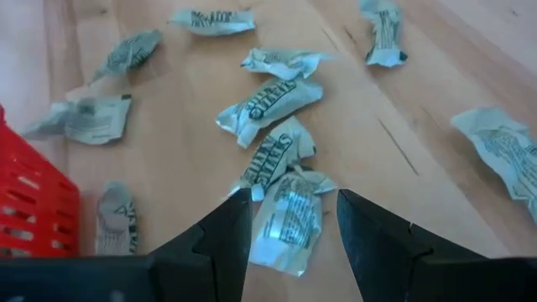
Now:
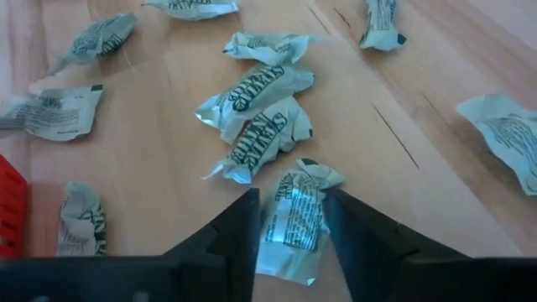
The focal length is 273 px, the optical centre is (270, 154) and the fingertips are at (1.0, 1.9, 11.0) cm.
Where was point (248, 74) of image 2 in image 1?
[264, 86]
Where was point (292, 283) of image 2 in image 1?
[285, 273]
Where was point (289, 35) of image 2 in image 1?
[301, 53]
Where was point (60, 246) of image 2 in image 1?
[99, 237]
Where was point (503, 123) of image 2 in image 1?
[494, 135]
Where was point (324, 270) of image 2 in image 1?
[315, 264]
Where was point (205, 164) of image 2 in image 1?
[223, 167]
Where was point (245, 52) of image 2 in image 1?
[261, 67]
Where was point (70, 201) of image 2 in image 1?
[107, 198]
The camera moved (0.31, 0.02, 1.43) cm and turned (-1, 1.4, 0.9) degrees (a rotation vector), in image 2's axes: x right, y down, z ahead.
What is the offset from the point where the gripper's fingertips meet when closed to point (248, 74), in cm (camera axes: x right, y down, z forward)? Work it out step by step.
Same point in image 1: (264, 86)
Lens distortion: small
Corrected for the turn = (264, 86) rotated by (1, -1.4, -0.9) degrees = (256, 81)
Shift in x = 256 - 248 = 8 px, too small to triangulate
Depth ≈ 13.2 cm
Right of the camera = (x - centre x) * depth / focal length = (248 - 270) * 13.2 / 273 = -1.1 cm
Down from the camera = (y - centre y) * depth / focal length = (74 - 154) * 13.2 / 273 = -3.9 cm
From the fingertips = (right, down, depth) - fingertips = (-1.1, -3.9, 13.2) - (1.0, 1.9, 11.0) = (-2.1, -5.8, 2.2) cm
Would the fingertips close on that exact spot? no
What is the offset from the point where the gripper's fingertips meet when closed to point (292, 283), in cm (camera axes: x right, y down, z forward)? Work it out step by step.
Same point in image 1: (285, 273)
Lens distortion: small
Corrected for the turn = (285, 273) rotated by (1, -1.4, -0.9) degrees = (280, 267)
Shift in y = 267 - 283 = -16 px
Pixels from centre = 267 - 154 = 113 px
Depth = (focal length * move down - pixels from centre * move ahead) / shift = (273 * 0.02 - 113 * 1.43) / (-16) = (5.46 - 161.59) / (-16) = -156.13 / (-16) = 9.8 cm
Right of the camera = (x - centre x) * depth / focal length = (292 - 270) * 9.8 / 273 = 0.8 cm
Down from the camera = (y - centre y) * depth / focal length = (283 - 154) * 9.8 / 273 = 4.6 cm
From the fingertips = (right, down, depth) - fingertips = (0.8, 4.6, 9.8) - (1.0, 1.9, 11.0) = (-0.2, 2.7, -1.2) cm
Would the fingertips close on that exact spot? no
